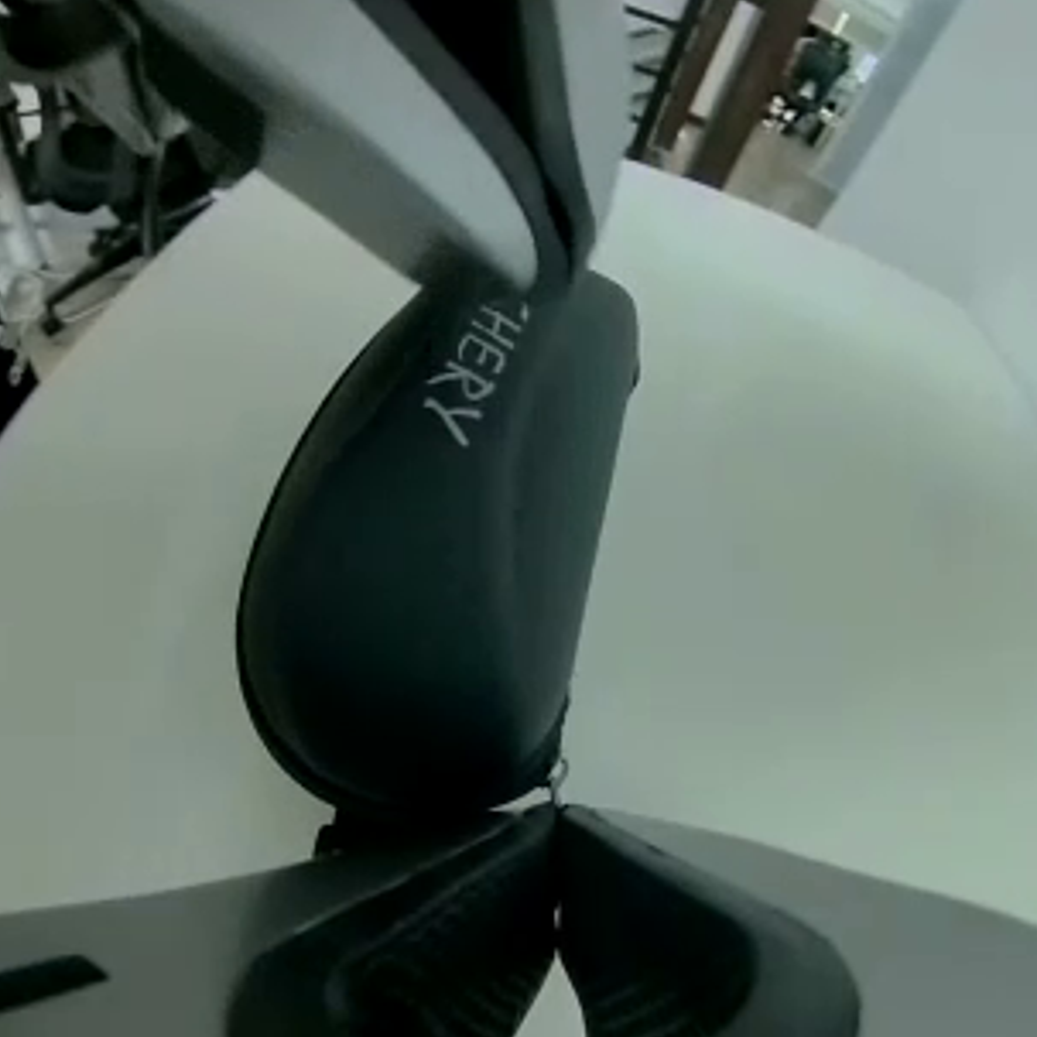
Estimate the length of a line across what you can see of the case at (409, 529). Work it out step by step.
Real size ~ 7.1 cm
Endpoints: (273, 501), (591, 568)
Size in pixels = sqrt((591 - 273)**2 + (568 - 501)**2) = 325 px
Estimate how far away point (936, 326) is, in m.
0.359
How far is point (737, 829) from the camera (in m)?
0.136
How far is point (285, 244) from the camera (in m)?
0.204
